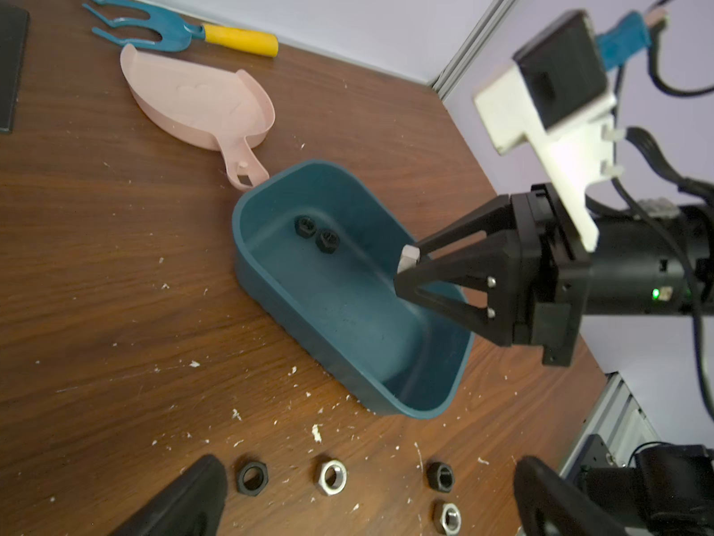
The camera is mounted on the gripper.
### Using the camera on the wrist, should the hand be nudged up or down to point right at the pink dustpan?
up

### how far from the black nut at (253, 477) are the gripper tips right now
Roughly is fine. Say it as you would aloud.
one hundred seventy-four millimetres

### Project the fingertip-to-silver nut at (334, 471) vector onto the approach axis: how long is it? Roughly is fine. Say it as you would aloud.
one hundred three millimetres

### Does the TCP fall short of the pink dustpan after 100 millimetres along its heading?
yes

### gripper cam: up or down to line up with the silver nut at (334, 471)?
down

